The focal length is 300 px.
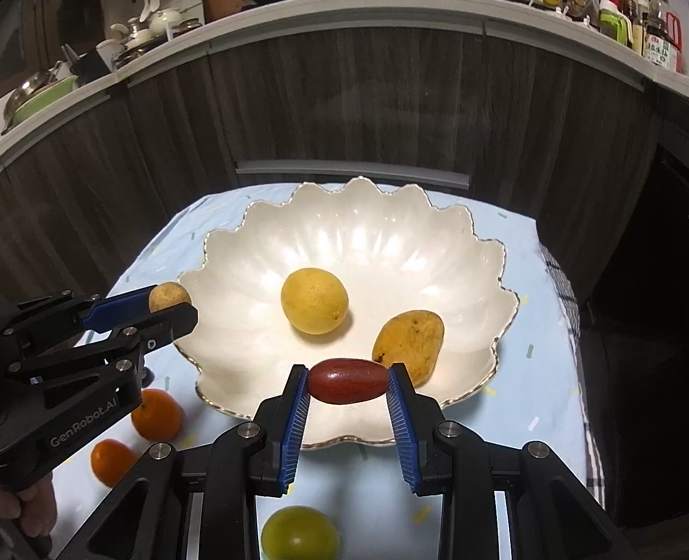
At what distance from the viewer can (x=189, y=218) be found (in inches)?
16.87

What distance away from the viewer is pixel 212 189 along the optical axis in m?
0.81

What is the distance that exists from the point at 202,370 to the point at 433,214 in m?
0.26

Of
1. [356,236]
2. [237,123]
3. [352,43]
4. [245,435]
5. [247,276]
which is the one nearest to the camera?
[245,435]

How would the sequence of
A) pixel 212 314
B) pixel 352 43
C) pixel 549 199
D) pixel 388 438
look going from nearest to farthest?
1. pixel 388 438
2. pixel 212 314
3. pixel 352 43
4. pixel 549 199

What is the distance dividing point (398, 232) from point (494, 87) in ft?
1.27

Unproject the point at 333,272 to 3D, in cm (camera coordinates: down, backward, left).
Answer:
(-0.8, -32.1, 1.2)

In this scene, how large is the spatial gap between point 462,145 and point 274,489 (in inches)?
24.57

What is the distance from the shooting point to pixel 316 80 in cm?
51.7

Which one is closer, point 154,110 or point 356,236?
point 356,236

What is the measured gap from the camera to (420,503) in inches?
6.25

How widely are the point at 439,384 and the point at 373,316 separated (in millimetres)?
96

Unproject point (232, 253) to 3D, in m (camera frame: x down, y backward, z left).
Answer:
(-0.027, -0.294, 0.114)

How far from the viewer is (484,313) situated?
216mm

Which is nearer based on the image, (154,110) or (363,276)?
(363,276)

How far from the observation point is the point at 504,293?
0.671ft

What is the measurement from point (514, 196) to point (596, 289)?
0.34 m

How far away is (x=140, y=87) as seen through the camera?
580mm

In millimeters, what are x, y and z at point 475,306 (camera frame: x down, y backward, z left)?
(21, -232, -108)

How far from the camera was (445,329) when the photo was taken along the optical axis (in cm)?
24.8

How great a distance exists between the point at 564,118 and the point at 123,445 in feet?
2.57

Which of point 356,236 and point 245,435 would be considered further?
point 356,236

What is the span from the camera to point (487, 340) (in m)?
0.19
